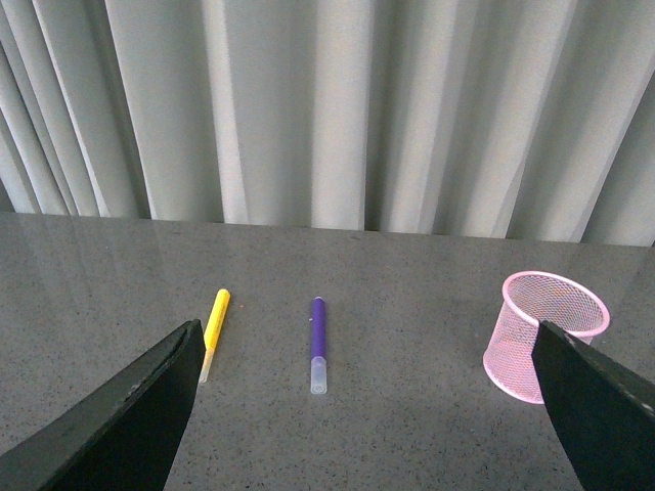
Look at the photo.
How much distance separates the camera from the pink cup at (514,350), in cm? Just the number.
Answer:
37.7
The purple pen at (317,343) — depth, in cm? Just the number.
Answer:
43.6
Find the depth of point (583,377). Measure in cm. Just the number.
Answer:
8.2
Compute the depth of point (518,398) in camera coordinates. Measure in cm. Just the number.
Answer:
39.3
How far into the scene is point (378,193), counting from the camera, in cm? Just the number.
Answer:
67.5
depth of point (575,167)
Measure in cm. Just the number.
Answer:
61.0
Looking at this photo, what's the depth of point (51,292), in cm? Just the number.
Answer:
50.8
